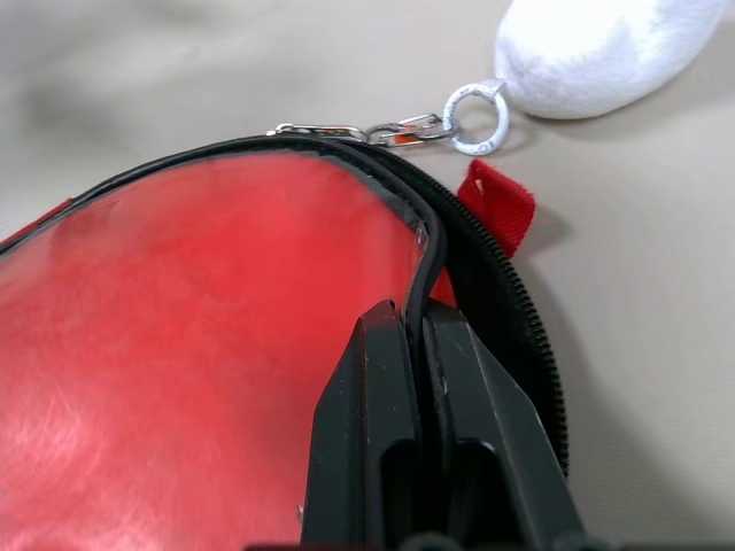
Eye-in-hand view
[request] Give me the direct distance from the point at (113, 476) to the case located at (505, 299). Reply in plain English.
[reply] The real-world distance between the point at (113, 476) and the case located at (505, 299) is approximately 9.7 cm.
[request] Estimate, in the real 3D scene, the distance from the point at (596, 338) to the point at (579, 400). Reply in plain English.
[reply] The straight-line distance between the point at (596, 338) and the point at (579, 400) is 1.6 cm.
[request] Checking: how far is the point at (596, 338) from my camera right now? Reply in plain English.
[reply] The z-distance from the camera to the point at (596, 338) is 11.0 cm.
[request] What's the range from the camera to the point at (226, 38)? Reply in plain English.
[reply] The distance between the lens and the point at (226, 38) is 22.4 cm.
